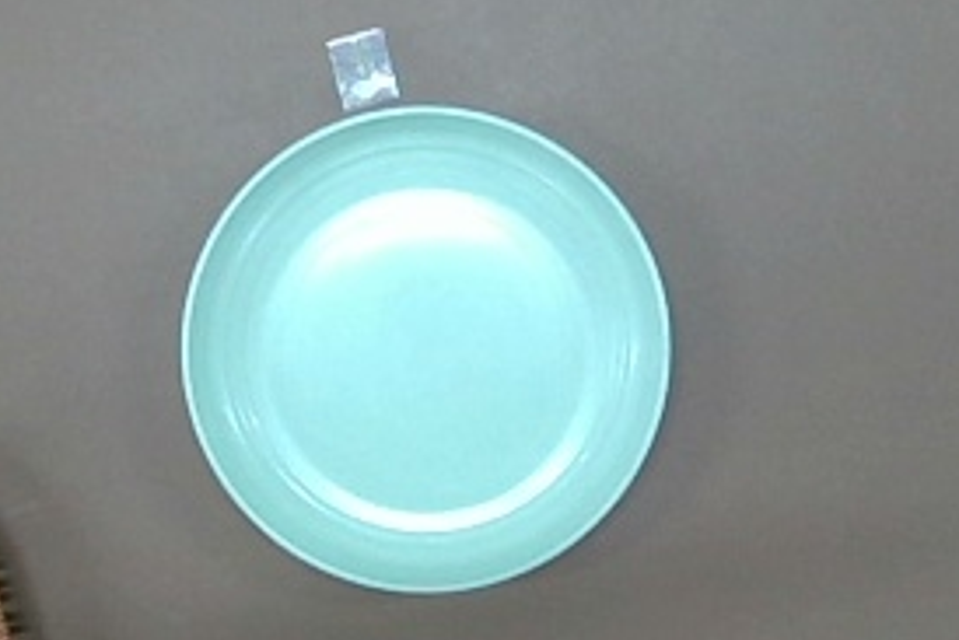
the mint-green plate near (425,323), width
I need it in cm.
19.7cm

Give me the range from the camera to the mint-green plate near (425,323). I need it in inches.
22.4in

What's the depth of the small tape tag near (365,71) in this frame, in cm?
56.2cm

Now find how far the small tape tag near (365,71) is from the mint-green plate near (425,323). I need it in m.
0.107m

